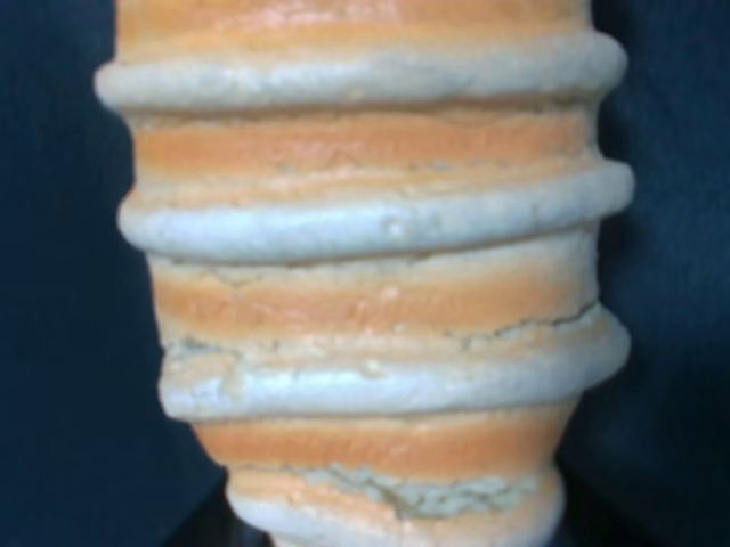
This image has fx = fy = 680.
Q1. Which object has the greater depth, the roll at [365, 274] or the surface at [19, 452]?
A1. the surface at [19, 452]

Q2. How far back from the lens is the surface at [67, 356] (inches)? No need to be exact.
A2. 5 inches

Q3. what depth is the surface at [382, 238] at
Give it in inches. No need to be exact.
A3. 3 inches

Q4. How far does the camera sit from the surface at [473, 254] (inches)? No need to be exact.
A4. 3 inches

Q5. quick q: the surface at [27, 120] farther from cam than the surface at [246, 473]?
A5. yes

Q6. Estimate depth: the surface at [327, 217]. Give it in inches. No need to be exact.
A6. 3 inches

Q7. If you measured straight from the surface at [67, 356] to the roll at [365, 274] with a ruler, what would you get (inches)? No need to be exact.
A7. 3 inches

